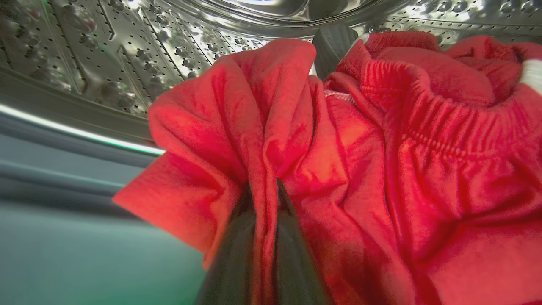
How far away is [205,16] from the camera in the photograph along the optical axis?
1.010 feet

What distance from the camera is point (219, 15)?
12.34 inches

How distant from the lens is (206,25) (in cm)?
30.3

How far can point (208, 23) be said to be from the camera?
12.13 inches

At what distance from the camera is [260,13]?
320 millimetres

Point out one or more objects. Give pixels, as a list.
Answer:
- clothes (381, 160)
- washing machine (106, 55)

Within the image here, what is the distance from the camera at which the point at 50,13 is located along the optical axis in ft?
0.615
